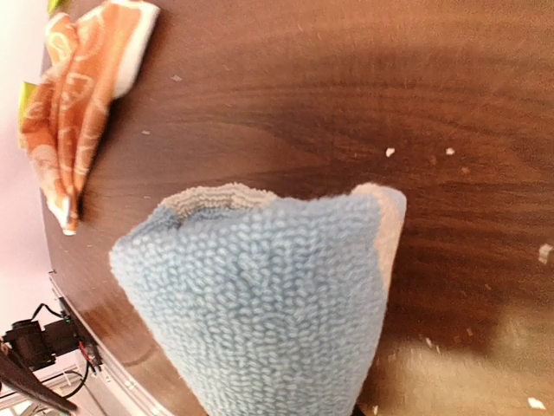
The camera's distance to the point at (87,133) comes out to 20.8 centimeters.
Between the point at (499,334) and the point at (196,74), the greater distance from the camera belongs to the point at (196,74).
The estimated depth of the point at (486,157) from the camera is 7.9 centimeters.
